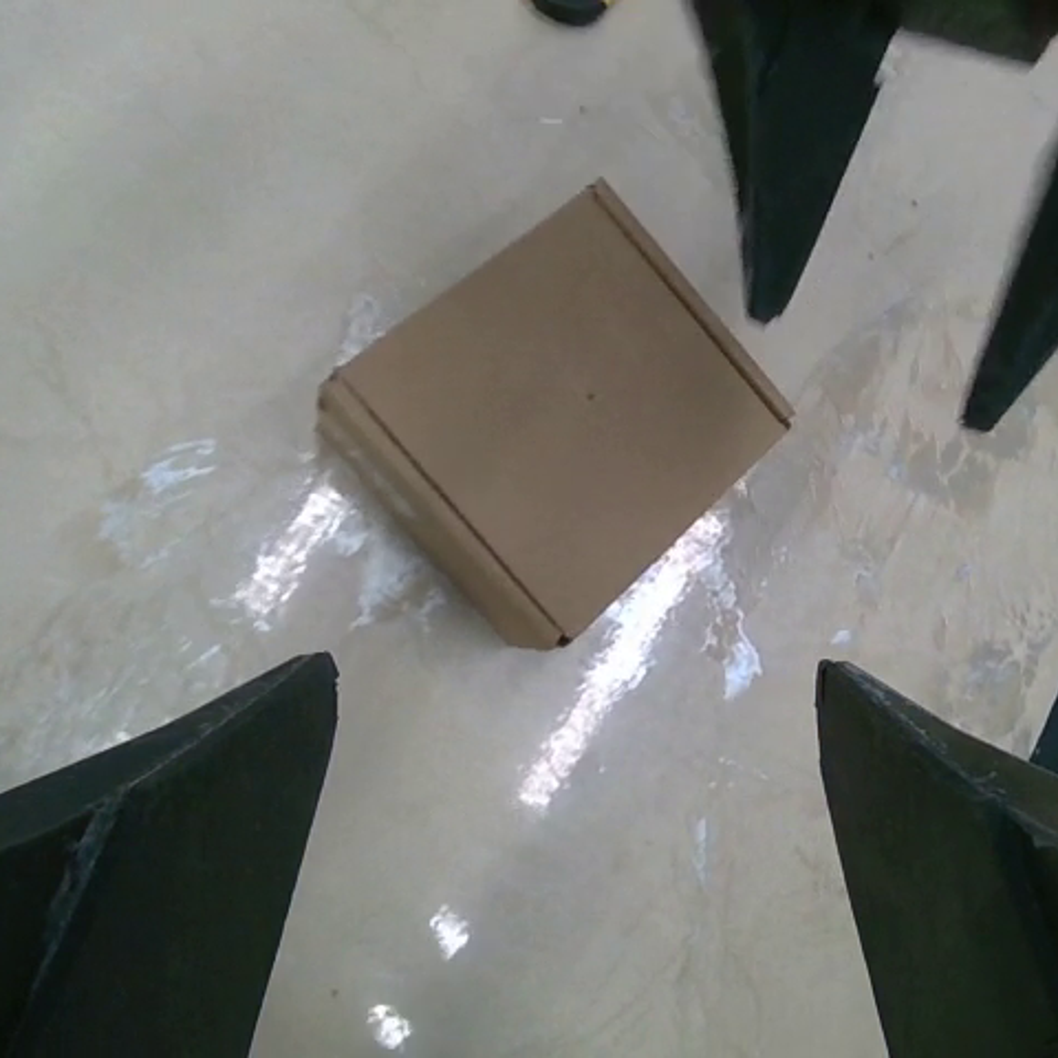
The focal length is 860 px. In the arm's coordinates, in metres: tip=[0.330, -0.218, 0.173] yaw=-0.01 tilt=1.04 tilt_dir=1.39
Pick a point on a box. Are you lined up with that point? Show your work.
Box: pixel (565, 408)
Spot straight below the gripper: (459, 682)
Gap right in the picture ≈ 0.020 m
Gap up in the picture ≈ 0.080 m
Picture right, in the arm's axes = (cos(yaw), sin(yaw)) = (cos(-0.01), sin(-0.01)) = (1.000, -0.010)
Picture up, in the arm's axes = (-sin(yaw), cos(yaw)) = (0.010, 1.000)
Move = gap right * picture right + gap up * picture up = 0.020 * (1.000, -0.010) + 0.080 * (0.010, 1.000) = (0.021, 0.080) m
Target = tip + move = (0.330, -0.218) + (0.021, 0.080) = (0.351, -0.138) m
Length of the move = sqrt(0.021^2 + 0.080^2) = 0.083 m
Lined up (within 0.02 m)? 0.083 >= 0.02, so no
